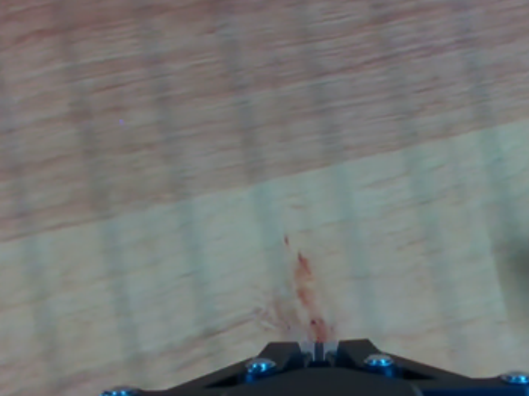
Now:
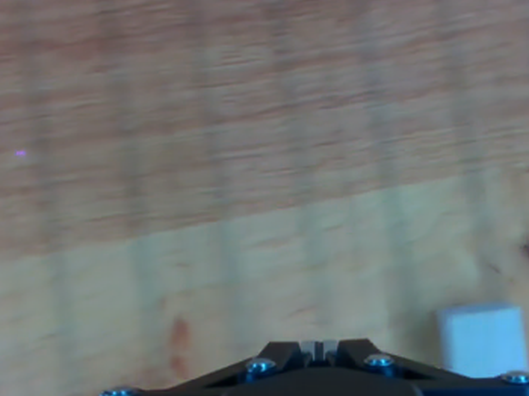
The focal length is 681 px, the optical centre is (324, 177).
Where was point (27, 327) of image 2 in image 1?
[161, 270]
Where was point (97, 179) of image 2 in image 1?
[215, 132]
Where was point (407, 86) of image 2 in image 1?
[498, 32]
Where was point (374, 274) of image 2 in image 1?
[476, 207]
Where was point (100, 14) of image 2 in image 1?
out of view
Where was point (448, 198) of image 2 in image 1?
out of view
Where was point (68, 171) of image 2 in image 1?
[188, 126]
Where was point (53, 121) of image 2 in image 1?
[171, 80]
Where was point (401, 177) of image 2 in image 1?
[497, 117]
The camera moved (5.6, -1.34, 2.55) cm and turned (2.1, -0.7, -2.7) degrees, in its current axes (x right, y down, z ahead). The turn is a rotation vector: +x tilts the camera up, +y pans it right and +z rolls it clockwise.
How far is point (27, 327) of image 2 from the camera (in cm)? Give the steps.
In image 1: (161, 270)
Lens distortion: small
Corrected for the turn = (161, 270) rotated by (-2.1, 0.7, 2.7) degrees = (164, 288)
Shift in x = 164 - 27 = 137 px
Pixels from centre = 164 - 324 = -160 px
Depth = (focal length · move right - pixels from centre · move ahead) / shift = (681 · 5.6 - (-160) · 2.55) / 137 = (3813.6 - (-408)) / 137 = 4221.6 / 137 = 30.8 cm
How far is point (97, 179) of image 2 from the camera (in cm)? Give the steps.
In image 1: (215, 132)
Lens distortion: small
Corrected for the turn = (215, 132) rotated by (-2.1, 0.7, 2.7) degrees = (225, 152)
Shift in x = 225 - 97 = 128 px
Pixels from centre = 225 - 324 = -99 px
Depth = (focal length · move right - pixels from centre · move ahead) / shift = (681 · 5.6 - (-99) · 2.55) / 128 = (3813.6 - (-252.45)) / 128 = 4066.05 / 128 = 31.8 cm
